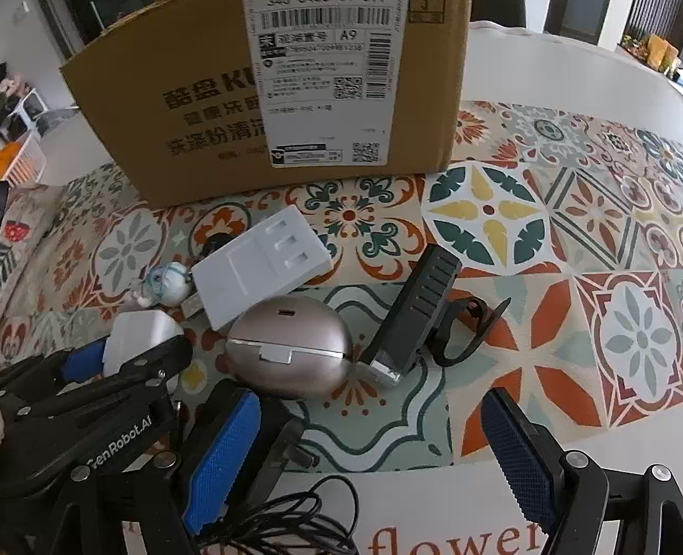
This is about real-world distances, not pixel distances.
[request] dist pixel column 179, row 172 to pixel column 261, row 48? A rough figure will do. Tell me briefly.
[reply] Looks like 109 mm.
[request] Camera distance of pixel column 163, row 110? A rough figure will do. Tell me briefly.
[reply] About 157 mm from the camera.
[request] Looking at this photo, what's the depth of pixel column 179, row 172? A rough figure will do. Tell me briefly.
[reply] That's 204 mm.
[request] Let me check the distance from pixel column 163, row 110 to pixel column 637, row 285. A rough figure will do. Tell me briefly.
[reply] About 324 mm, straight-line.
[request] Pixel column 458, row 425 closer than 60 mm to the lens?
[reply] No
